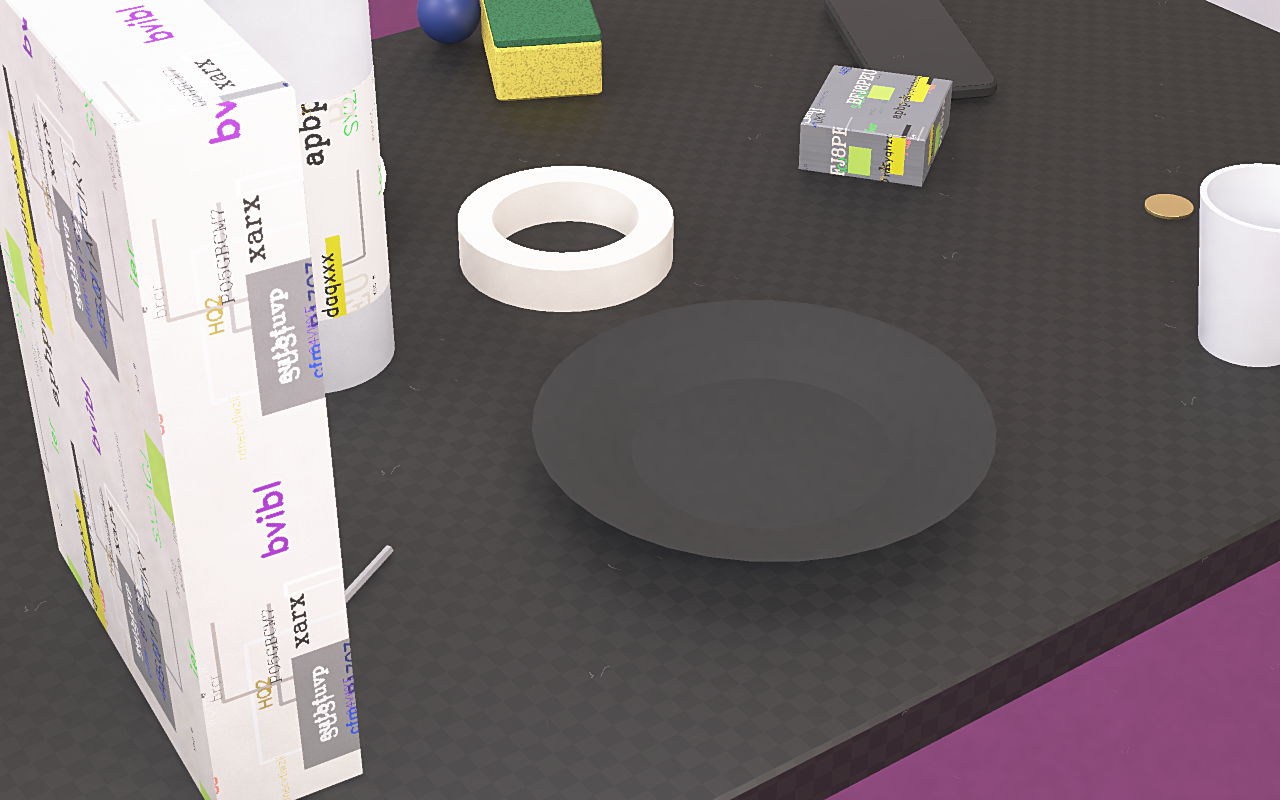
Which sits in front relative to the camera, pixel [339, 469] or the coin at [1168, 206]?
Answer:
Pixel [339, 469].
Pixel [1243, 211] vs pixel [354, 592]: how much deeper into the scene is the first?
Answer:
~6.2 in.
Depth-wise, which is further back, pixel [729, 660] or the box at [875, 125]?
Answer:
The box at [875, 125].
